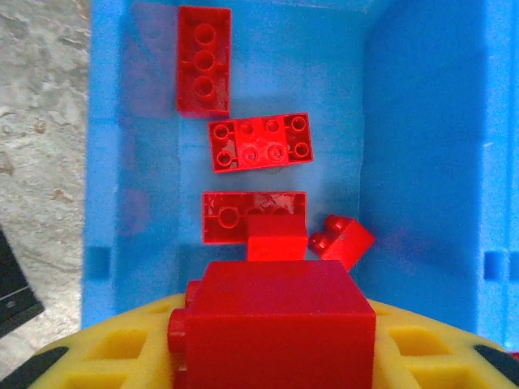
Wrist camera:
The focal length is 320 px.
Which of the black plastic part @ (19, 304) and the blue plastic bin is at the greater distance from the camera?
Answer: the black plastic part
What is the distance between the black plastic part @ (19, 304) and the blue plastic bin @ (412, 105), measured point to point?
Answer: about 0.257 m
